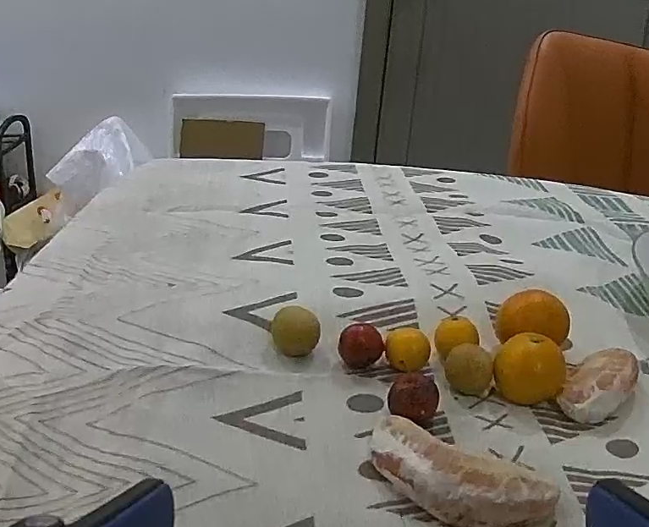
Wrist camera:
Quick one: depth of the spot at pixel (x=76, y=432)?
A. 16.7 centimeters B. 10.3 centimeters C. 26.9 centimeters
Answer:
C. 26.9 centimeters
Estimate depth: the spot at pixel (x=256, y=253).
A. 30.7 centimeters B. 62.2 centimeters C. 43.7 centimeters
Answer:
C. 43.7 centimeters
Quick one: depth of the spot at pixel (x=244, y=51)?
A. 802.9 centimeters B. 169.9 centimeters C. 369.3 centimeters D. 1745.6 centimeters
Answer:
B. 169.9 centimeters
I'm wondering how far the spot at pixel (x=272, y=194) is from the spot at pixel (x=244, y=51).
A. 283.8 centimeters B. 129.1 centimeters
Answer:
B. 129.1 centimeters
Range to the spot at pixel (x=600, y=294)?
A. 175.4 centimeters B. 84.4 centimeters C. 40.6 centimeters
Answer:
C. 40.6 centimeters
Camera-wise, the spot at pixel (x=237, y=91) or the spot at pixel (x=282, y=376), which is closer?
A. the spot at pixel (x=282, y=376) B. the spot at pixel (x=237, y=91)
Answer:
A. the spot at pixel (x=282, y=376)
